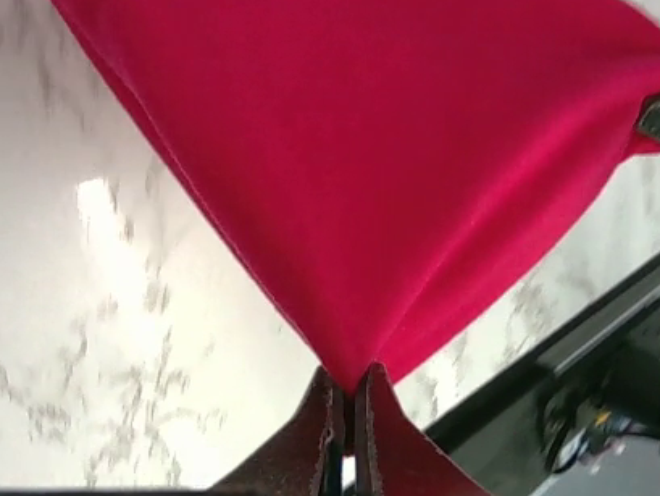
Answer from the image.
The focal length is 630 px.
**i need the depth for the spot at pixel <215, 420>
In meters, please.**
Estimated at 0.296 m.

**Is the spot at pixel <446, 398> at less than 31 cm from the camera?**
nope

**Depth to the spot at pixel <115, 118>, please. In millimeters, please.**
232 mm or so.

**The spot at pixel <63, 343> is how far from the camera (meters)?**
Roughly 0.241 m from the viewpoint.

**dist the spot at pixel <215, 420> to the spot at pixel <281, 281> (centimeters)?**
16.3 cm

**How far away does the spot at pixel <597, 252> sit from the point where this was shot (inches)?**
Maybe 19.1 in.

